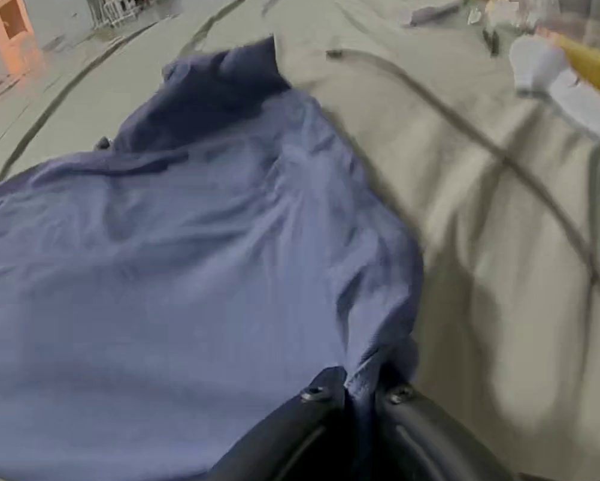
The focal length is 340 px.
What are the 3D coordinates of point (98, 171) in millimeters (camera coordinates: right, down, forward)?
(-175, -55, 259)

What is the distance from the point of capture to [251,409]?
0.133 m

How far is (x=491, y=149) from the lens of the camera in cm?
21.0

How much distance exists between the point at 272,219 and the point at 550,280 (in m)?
0.156

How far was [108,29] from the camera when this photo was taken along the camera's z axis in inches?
169.91

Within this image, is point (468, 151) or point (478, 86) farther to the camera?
point (478, 86)

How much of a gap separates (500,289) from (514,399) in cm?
5.7

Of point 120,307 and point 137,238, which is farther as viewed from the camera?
point 137,238

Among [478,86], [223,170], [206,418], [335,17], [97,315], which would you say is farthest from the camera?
[335,17]

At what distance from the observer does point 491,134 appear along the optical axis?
8.72 inches

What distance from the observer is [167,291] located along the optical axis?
18.1 cm

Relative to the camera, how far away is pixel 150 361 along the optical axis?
0.511 ft

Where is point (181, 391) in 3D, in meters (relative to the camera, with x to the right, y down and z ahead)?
(-0.057, 0.069, 0.144)

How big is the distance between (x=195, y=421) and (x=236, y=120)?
220 millimetres

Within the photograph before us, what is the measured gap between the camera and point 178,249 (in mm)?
196

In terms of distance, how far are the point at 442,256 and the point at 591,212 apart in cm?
11.3

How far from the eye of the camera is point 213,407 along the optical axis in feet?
0.450

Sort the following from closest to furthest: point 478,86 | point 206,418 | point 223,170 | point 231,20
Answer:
point 206,418, point 223,170, point 478,86, point 231,20

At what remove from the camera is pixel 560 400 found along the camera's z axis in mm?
111

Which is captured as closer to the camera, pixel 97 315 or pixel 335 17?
pixel 97 315

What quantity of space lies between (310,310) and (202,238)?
84 mm

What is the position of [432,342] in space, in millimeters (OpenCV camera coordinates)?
(60, 48, 144)

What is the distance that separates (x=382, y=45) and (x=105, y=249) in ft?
1.196
